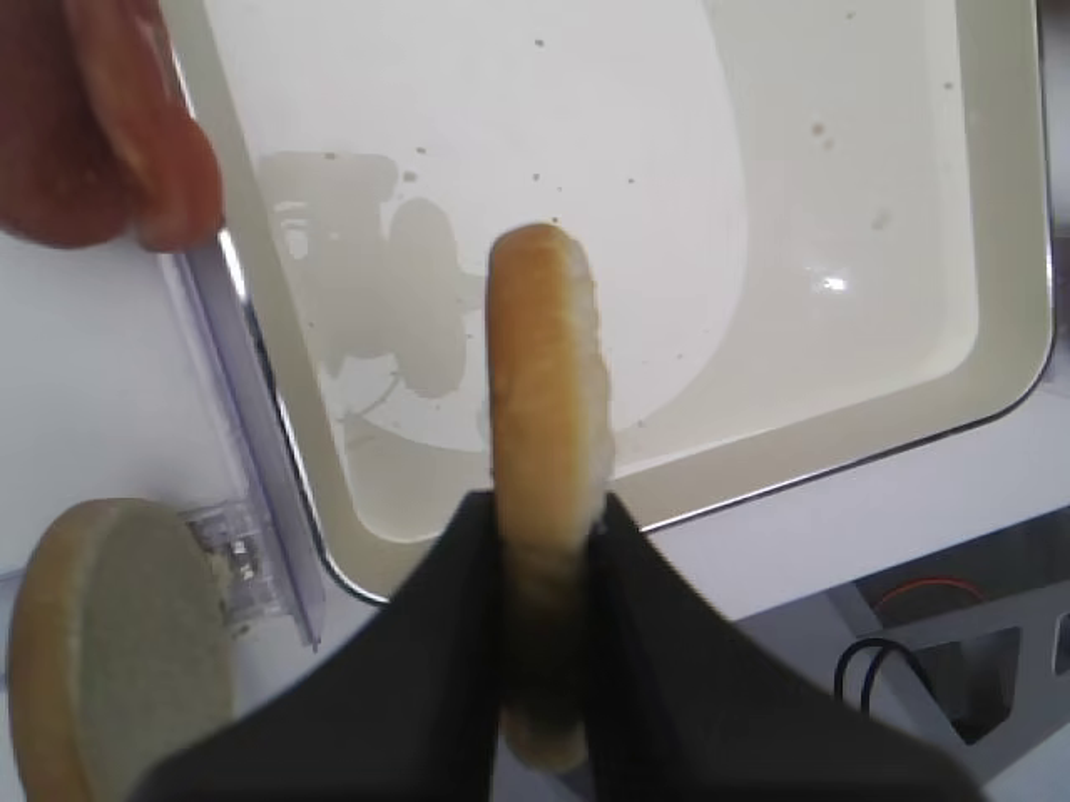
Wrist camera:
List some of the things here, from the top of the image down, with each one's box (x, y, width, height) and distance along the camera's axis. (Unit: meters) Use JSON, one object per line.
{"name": "white tray", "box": [166, 0, 886, 596], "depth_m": 0.280}
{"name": "red sausage", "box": [64, 0, 158, 251], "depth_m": 0.179}
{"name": "red sausage", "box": [0, 0, 129, 247], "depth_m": 0.186}
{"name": "clear plastic part", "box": [160, 232, 164, 415], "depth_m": 0.258}

